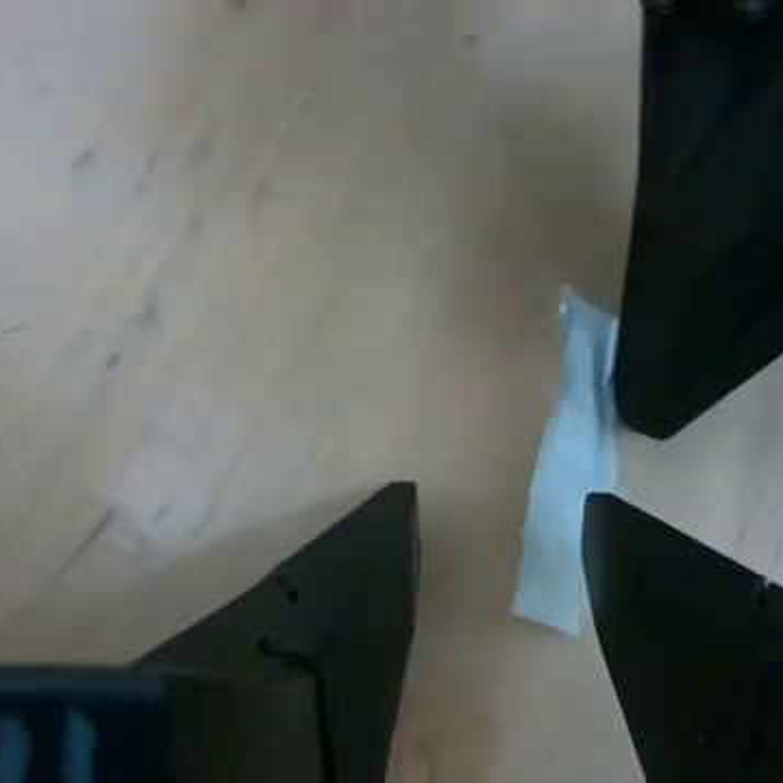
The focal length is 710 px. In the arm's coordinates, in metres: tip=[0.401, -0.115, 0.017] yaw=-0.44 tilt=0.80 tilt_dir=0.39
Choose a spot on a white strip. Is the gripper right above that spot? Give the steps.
White strip: at (577, 460)
Going straight down, the gripper lands at: (478, 521)
Offset right in the picture: about 0.021 m
Offset up in the picture: about 0.011 m
Picture right, in the arm's axes = (cos(yaw), sin(yaw)) = (cos(-0.44), sin(-0.44)) = (0.905, -0.426)
Picture up, in the arm's axes = (-sin(yaw), cos(yaw)) = (0.426, 0.905)
Move = offset right * picture right + offset up * picture up = 0.021 * (0.905, -0.426) + 0.011 * (0.426, 0.905) = (0.024, 0.001) m
New position = tip + move = (0.401, -0.115) + (0.024, 0.001) = (0.425, -0.114) m
Distance to move = sqrt(0.024^2 + 0.001^2) = 0.024 m
Lined up (within 0.02 m)? 0.024 >= 0.02, so no
